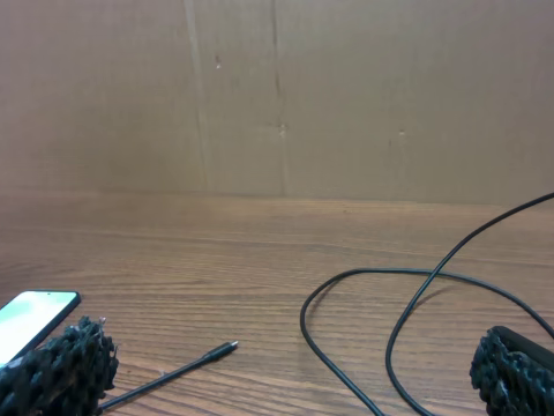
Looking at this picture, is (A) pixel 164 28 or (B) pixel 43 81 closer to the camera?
(A) pixel 164 28

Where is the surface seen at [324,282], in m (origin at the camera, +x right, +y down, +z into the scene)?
(0.056, 0.085, 0.428)

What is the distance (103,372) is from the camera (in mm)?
91

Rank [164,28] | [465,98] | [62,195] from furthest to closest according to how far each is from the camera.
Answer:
1. [62,195]
2. [164,28]
3. [465,98]

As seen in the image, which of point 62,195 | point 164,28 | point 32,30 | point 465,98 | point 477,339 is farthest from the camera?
point 62,195

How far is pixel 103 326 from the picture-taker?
398mm

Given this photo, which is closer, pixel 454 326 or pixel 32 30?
pixel 454 326

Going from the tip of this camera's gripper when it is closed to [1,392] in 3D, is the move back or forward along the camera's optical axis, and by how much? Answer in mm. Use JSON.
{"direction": "back", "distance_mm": 31}

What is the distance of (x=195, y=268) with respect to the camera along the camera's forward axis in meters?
0.481

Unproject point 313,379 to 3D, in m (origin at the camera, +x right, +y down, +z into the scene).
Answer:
(0.031, 0.143, 0.310)

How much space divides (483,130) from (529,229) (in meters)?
0.153

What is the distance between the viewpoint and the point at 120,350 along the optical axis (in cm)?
36.5

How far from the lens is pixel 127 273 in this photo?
1.598ft

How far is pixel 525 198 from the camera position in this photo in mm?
538

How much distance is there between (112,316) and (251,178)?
324 millimetres

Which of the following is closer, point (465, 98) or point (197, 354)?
point (197, 354)

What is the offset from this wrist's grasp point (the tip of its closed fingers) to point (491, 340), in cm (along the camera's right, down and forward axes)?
(4.7, -0.1, -0.5)

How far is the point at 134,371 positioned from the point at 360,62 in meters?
0.472

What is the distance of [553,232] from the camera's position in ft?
1.549

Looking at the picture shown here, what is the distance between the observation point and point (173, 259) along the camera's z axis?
20.00 inches

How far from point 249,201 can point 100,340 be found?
56.6cm

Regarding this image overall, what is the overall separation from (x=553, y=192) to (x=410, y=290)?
0.314 metres

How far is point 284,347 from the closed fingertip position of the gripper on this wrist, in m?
0.267

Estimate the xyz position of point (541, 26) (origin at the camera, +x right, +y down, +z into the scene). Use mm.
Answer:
(339, -233, 451)

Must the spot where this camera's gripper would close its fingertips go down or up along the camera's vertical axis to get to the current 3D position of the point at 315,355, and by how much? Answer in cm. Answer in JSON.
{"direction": "down", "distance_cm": 9.7}

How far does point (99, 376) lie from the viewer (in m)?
0.090

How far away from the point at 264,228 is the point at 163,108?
28.1 cm
